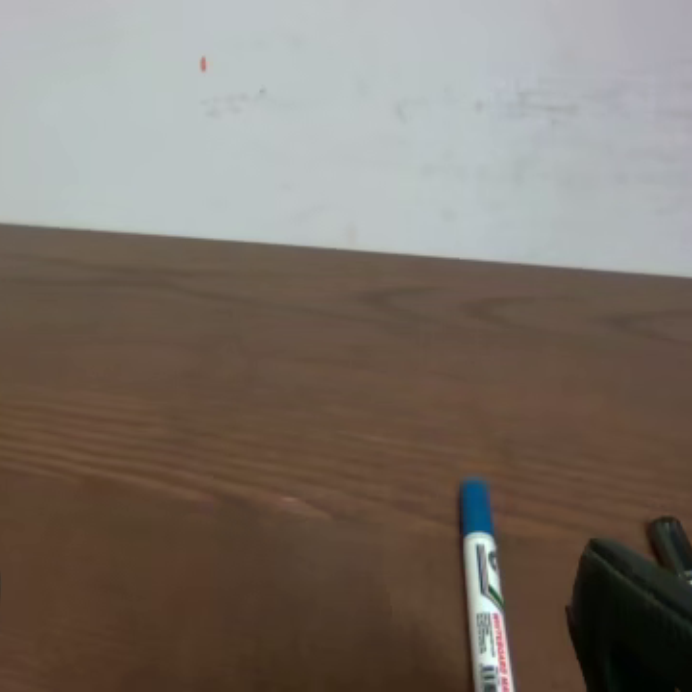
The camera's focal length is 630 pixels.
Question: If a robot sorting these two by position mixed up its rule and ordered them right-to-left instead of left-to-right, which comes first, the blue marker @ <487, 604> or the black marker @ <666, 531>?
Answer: The black marker

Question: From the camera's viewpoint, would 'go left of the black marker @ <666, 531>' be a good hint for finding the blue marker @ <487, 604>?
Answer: Yes

